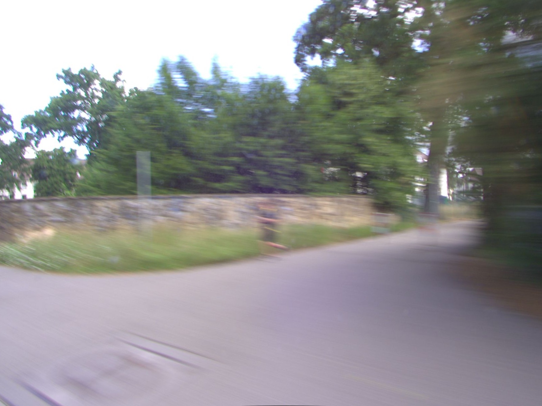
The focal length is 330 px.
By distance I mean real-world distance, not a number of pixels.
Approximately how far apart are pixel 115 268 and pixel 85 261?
39.5 inches

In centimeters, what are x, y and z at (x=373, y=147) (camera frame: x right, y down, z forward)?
(522, -270, 1677)

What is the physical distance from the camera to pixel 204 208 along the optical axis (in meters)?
13.5

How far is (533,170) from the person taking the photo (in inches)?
156

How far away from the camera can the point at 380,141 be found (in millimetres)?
17387

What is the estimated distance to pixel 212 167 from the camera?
14.3m

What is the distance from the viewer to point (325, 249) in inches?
399

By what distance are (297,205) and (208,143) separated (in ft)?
15.2

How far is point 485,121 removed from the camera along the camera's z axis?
15.0 ft

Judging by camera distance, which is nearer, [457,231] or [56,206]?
[56,206]

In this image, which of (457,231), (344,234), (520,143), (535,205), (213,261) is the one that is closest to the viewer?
(520,143)

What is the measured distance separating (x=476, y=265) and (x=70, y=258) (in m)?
9.39

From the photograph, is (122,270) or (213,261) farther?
(213,261)

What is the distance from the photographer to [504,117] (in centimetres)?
528

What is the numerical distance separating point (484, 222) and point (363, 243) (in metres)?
3.72

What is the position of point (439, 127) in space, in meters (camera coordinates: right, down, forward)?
(3.84, -1.65, 7.48)

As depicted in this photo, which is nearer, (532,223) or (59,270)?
(532,223)

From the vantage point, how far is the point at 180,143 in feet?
55.7

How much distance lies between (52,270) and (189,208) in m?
5.79

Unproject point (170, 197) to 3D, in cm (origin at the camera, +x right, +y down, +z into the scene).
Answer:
(-396, -20, 1333)

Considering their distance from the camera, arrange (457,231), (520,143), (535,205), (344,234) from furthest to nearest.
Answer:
(457,231)
(344,234)
(535,205)
(520,143)

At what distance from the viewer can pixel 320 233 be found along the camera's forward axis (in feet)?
36.9

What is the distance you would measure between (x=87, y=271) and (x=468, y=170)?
831 cm
